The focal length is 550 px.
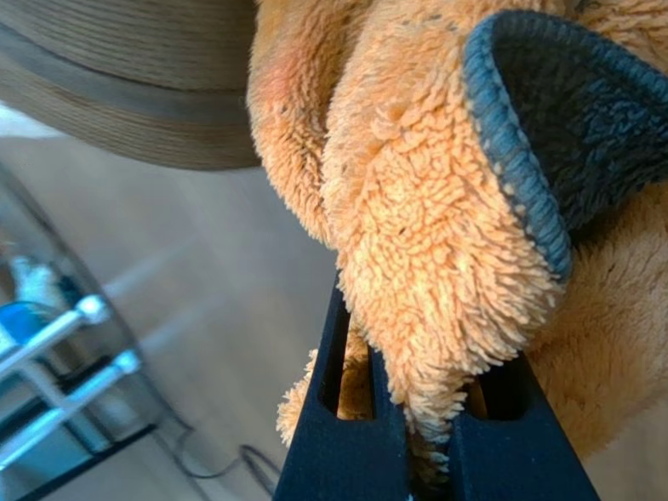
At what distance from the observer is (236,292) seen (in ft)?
1.502

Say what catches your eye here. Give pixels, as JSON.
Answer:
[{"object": "cloth", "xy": [430, 241]}]

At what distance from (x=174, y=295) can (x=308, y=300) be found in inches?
12.22

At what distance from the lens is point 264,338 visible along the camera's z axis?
47.4 cm

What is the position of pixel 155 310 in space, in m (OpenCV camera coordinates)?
(-0.245, 0.084, 0.759)

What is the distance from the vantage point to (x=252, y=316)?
1.519 ft

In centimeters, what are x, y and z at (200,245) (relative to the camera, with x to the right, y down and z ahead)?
(-11.1, -0.3, 46.0)

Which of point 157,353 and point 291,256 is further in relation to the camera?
point 157,353

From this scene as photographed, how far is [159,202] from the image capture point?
47.5cm

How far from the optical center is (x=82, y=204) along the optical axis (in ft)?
2.265

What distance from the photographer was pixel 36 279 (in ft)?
4.307

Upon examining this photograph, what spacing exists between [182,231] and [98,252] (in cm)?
38.8

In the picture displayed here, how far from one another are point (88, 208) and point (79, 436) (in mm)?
1390

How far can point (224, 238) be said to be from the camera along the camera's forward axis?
413 millimetres

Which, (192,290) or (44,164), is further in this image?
(44,164)

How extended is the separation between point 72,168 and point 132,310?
1.106 feet

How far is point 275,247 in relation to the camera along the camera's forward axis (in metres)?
0.359

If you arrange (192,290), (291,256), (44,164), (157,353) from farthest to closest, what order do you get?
1. (157,353)
2. (44,164)
3. (192,290)
4. (291,256)
